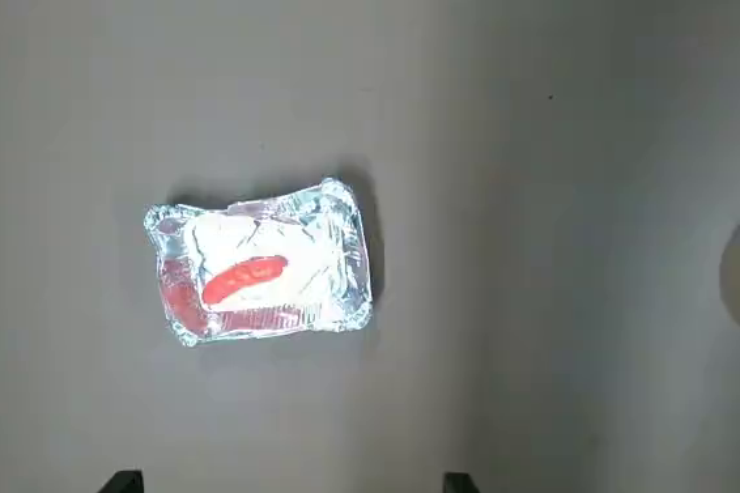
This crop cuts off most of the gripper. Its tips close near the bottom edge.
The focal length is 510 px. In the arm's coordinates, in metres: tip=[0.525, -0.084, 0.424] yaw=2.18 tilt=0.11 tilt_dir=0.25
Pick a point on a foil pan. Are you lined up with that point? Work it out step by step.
Foil pan: pixel (344, 224)
Spot straight below the gripper: (337, 275)
Gap right in the image: about 0.007 m
Gap up in the image: about 0.056 m
Image right, in the arm's axes = (cos(yaw), sin(yaw)) = (cos(2.18), sin(2.18)) = (-0.572, 0.820)
Image up, in the arm's axes = (-sin(yaw), cos(yaw)) = (-0.820, -0.572)
Move = gap right * image right + gap up * image up = 0.007 * (-0.572, 0.820) + 0.056 * (-0.820, -0.572) = (-0.050, -0.026) m
New position = tip + move = (0.525, -0.084) + (-0.050, -0.026) = (0.475, -0.110) m
Length of the move = sqrt((-0.050)^2 + (-0.026)^2) = 0.056 m
Lined up (within 0.02 m)? 0.056 >= 0.02, so no
